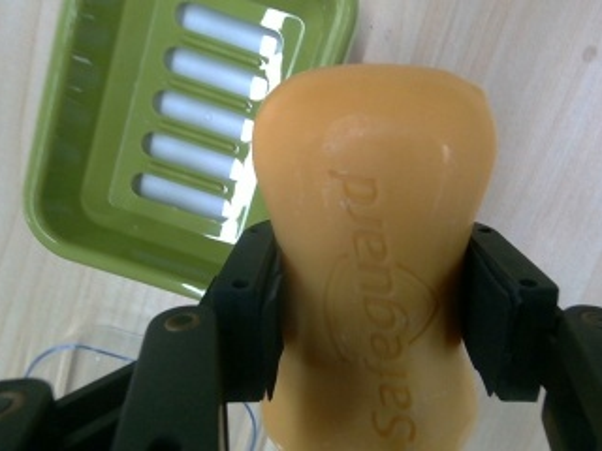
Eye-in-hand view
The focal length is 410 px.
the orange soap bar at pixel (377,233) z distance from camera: 6.9 cm
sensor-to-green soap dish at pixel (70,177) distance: 15.8 cm
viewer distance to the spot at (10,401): 5.5 cm
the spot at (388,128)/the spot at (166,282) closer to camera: The spot at (388,128)
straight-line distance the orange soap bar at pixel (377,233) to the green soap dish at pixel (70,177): 13.4 cm
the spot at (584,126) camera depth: 16.7 cm
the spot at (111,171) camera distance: 16.9 cm
